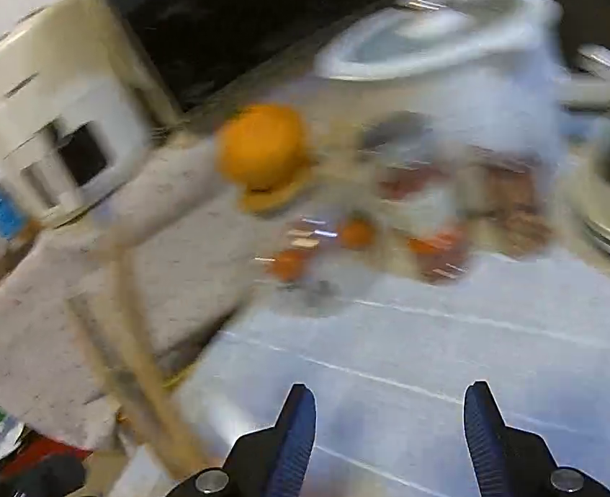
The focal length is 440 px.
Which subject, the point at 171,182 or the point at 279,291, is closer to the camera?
the point at 279,291

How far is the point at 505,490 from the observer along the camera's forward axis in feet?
0.234

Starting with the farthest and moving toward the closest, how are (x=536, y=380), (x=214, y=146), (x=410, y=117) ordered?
(x=214, y=146) > (x=410, y=117) > (x=536, y=380)

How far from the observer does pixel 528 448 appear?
0.262ft

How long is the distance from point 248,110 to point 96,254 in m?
0.380

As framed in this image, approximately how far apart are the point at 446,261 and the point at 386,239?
0.354 ft

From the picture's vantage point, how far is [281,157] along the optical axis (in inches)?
14.32

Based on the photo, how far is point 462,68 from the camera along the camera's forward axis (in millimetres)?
312

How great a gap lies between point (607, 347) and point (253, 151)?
31.6 cm

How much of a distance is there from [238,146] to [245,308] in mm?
208

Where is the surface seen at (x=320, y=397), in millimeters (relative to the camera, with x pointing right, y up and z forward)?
(11, -127, 365)

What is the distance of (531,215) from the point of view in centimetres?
32.9

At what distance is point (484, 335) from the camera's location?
327 millimetres

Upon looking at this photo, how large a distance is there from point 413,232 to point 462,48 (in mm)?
156

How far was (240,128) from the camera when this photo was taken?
1.187ft

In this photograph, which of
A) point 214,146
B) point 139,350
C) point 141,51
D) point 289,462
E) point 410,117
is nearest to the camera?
point 289,462

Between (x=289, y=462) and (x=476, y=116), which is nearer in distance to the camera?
(x=289, y=462)

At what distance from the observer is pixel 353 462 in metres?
0.307

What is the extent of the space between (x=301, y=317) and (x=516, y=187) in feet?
0.798

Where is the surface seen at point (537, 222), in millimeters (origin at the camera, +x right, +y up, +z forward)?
(191, 25, 333)

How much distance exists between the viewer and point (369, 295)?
1.382ft

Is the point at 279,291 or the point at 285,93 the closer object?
the point at 279,291

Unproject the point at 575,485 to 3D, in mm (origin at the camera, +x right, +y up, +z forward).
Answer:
(49, -44, 63)
